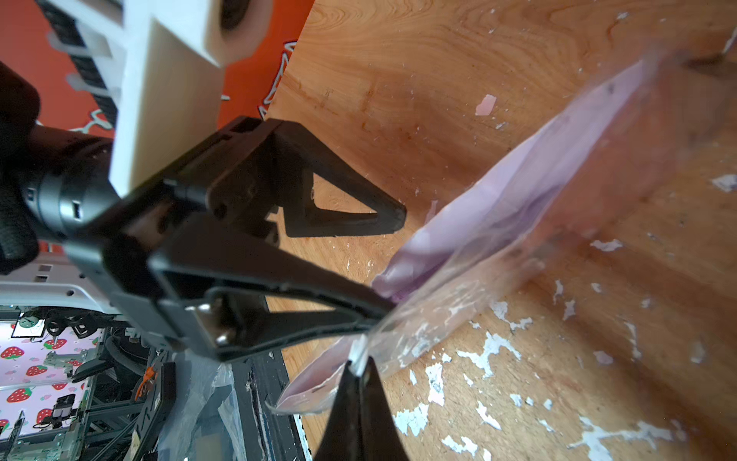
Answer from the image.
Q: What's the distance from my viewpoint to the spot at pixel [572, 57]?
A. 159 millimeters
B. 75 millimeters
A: A. 159 millimeters
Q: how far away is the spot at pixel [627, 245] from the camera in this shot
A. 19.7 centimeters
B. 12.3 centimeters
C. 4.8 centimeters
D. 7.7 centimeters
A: B. 12.3 centimeters
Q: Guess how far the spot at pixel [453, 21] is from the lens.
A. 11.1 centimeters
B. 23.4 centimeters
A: B. 23.4 centimeters
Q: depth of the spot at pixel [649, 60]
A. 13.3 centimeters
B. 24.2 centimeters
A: A. 13.3 centimeters
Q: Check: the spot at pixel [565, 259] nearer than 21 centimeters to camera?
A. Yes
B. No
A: A. Yes
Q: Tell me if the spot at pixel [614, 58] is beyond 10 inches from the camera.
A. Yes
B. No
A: B. No
